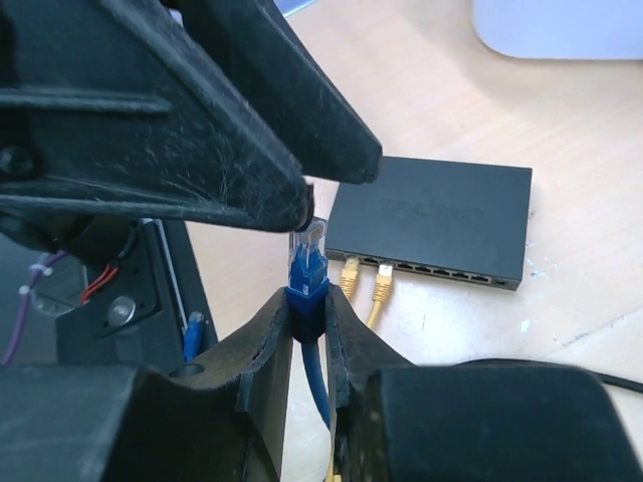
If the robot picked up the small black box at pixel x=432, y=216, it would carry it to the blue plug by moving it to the left in the frame.
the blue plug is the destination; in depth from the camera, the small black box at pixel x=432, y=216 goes closer
